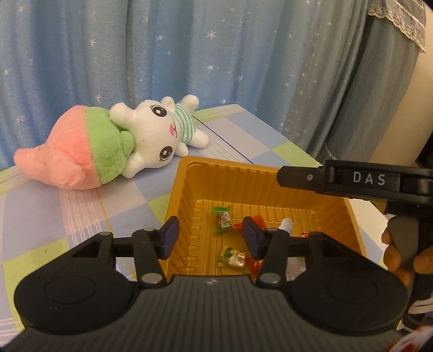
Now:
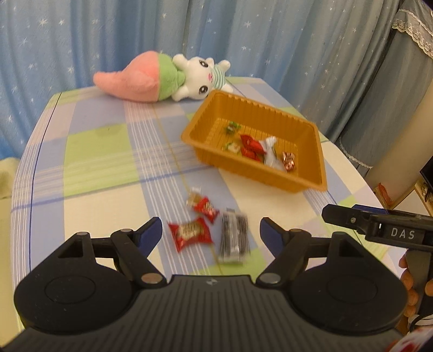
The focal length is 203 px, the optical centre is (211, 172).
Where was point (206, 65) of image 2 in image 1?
[164, 112]
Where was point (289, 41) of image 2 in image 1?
[262, 48]
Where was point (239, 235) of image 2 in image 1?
out of view
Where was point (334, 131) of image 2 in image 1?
[319, 137]
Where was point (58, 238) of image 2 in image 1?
out of view
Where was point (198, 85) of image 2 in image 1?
[157, 149]
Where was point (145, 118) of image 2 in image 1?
[89, 222]
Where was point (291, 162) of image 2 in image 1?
hidden
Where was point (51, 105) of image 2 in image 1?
out of view
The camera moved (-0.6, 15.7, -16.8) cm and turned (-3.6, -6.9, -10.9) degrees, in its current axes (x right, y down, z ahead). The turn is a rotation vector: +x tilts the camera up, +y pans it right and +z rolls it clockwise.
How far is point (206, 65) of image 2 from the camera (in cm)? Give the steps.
Same point in image 1: (164, 112)
Lens distortion: too large to triangulate
Depth ≈ 50.0 cm
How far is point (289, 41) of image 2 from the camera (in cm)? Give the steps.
Same point in image 1: (262, 48)
Lens distortion: too large to triangulate
Depth ≈ 77.0 cm
